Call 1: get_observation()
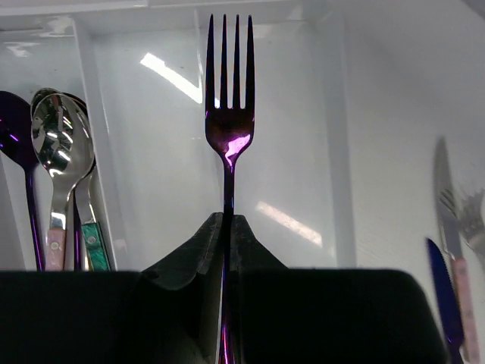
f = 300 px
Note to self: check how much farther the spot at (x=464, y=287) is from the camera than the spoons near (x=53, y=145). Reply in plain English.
The spot at (x=464, y=287) sits deeper in the scene than the spoons near (x=53, y=145), by 0.090 meters.

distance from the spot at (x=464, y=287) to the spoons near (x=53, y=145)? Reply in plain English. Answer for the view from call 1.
The spot at (x=464, y=287) and the spoons near (x=53, y=145) sit about 0.381 meters from each other.

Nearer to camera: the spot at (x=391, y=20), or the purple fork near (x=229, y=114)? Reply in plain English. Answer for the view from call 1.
Out of the spot at (x=391, y=20) and the purple fork near (x=229, y=114), closest to the camera is the purple fork near (x=229, y=114).

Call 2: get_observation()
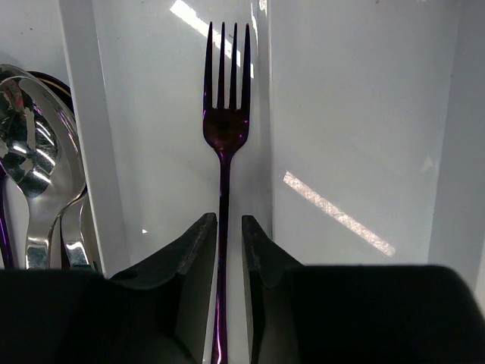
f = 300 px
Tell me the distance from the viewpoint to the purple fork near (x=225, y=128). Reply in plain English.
Relative to the camera, the purple fork near (x=225, y=128) sits at a depth of 0.149 meters.

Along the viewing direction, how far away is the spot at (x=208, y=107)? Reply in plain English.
The spot at (x=208, y=107) sits 0.147 meters from the camera.

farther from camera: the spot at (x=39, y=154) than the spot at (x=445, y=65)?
No.

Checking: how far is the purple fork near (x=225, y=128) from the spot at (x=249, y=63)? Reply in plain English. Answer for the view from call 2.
The distance separating the purple fork near (x=225, y=128) and the spot at (x=249, y=63) is roughly 0.033 meters.

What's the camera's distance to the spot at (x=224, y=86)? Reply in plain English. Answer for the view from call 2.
The spot at (x=224, y=86) lies at roughly 0.148 meters from the camera.

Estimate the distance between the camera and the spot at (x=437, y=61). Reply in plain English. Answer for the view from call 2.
The spot at (x=437, y=61) has a depth from the camera of 0.151 meters.

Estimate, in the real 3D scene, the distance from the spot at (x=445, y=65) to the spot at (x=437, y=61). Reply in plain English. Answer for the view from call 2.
Measured in 3D, the distance from the spot at (x=445, y=65) to the spot at (x=437, y=61) is 0.005 meters.

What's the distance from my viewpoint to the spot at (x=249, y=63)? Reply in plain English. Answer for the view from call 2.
The spot at (x=249, y=63) has a depth from the camera of 0.142 meters.

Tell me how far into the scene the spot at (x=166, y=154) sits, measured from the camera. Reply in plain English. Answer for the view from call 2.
The spot at (x=166, y=154) appears at a camera distance of 0.155 meters.

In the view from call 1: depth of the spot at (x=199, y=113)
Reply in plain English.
Along the camera's viewing axis, the spot at (x=199, y=113) is 0.237 meters out.

